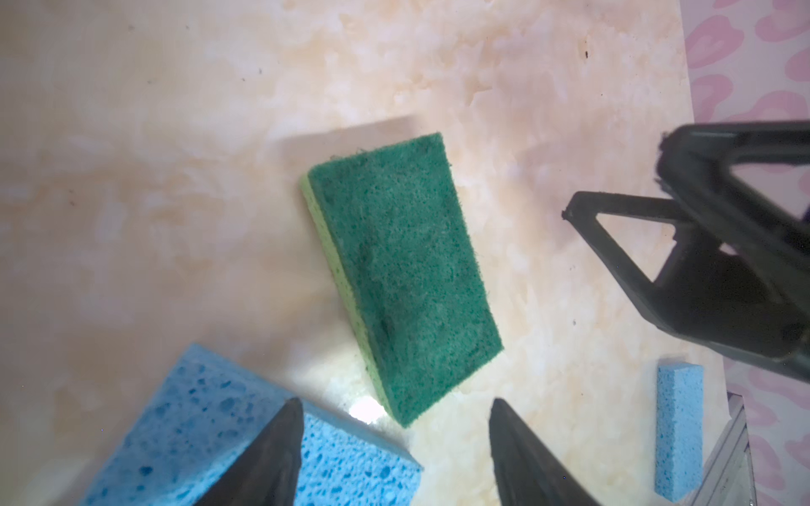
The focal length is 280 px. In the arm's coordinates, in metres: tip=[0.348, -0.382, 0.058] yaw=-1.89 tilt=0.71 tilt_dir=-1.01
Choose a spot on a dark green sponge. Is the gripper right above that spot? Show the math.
Dark green sponge: pixel (402, 281)
Where the gripper would land: (343, 371)
Offset right in the image ≈ 0.018 m
Offset up in the image ≈ 0.041 m
Image right, in the arm's axes = (cos(yaw), sin(yaw)) = (cos(-1.89), sin(-1.89)) = (-0.314, -0.949)
Image up, in the arm's axes = (-sin(yaw), cos(yaw)) = (0.949, -0.314)
Move = offset right × image right + offset up × image up = 0.018 × (-0.314, -0.949) + 0.041 × (0.949, -0.314) = (0.033, -0.030) m
Target = tip + move = (0.348, -0.382) + (0.033, -0.030) = (0.381, -0.412) m
Distance to move = √(0.033² + (-0.030)²) = 0.045 m
Lined up (within 0.02 m)? 0.045 ≥ 0.02, so no
